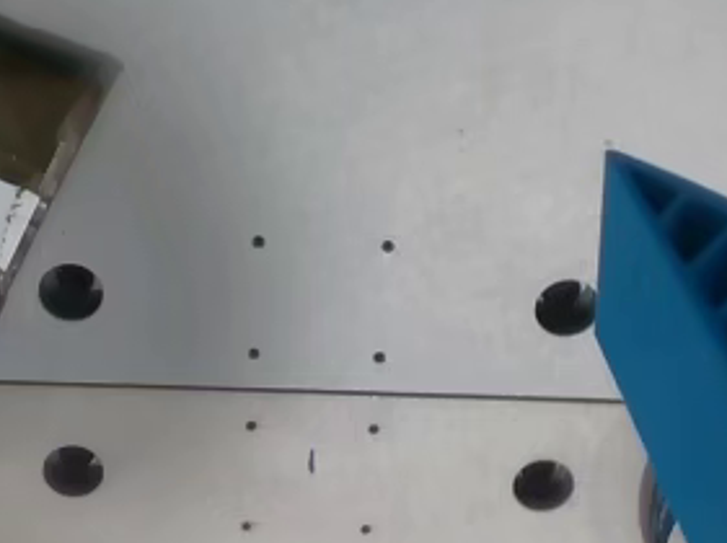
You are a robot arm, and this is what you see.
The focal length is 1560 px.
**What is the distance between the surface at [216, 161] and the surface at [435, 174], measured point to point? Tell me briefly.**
Roughly 6.0 cm in a straight line.

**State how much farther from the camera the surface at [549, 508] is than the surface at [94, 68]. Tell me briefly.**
It's 7.3 cm farther away.

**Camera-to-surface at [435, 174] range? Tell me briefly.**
42.5 cm or so.

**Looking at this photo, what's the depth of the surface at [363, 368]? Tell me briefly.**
Approximately 45.4 cm.

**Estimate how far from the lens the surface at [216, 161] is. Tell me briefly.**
I'd say 42.1 cm.

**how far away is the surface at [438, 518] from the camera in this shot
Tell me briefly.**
47.9 cm or so.

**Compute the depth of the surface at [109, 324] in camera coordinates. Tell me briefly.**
That's 44.3 cm.

